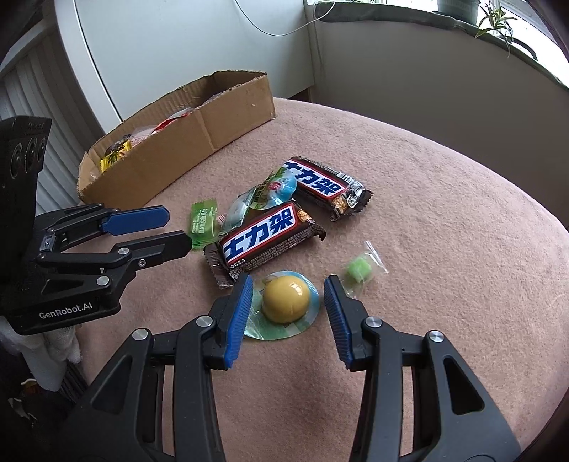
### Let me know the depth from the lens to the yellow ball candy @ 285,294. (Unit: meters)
0.113m

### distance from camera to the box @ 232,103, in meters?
0.209m

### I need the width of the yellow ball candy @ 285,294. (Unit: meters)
0.026m

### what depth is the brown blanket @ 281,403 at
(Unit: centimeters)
9.0cm

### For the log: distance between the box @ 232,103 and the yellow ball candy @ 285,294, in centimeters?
20.4cm

